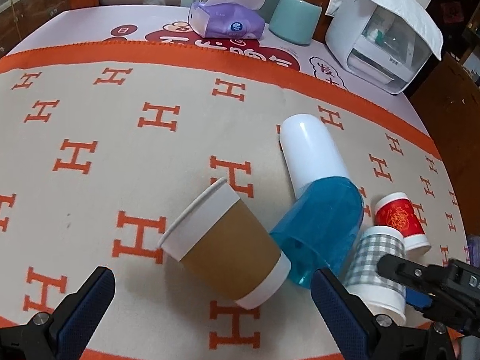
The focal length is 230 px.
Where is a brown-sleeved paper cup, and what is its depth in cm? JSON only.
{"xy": [226, 245], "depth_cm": 15.2}
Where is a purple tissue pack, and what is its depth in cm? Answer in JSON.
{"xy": [226, 20], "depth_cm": 35.3}
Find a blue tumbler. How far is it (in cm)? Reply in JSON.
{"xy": [321, 227], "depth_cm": 17.1}
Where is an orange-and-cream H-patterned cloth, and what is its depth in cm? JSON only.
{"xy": [58, 158], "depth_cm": 22.0}
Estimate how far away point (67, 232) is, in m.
0.190
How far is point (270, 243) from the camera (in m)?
0.165
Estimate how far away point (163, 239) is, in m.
0.156
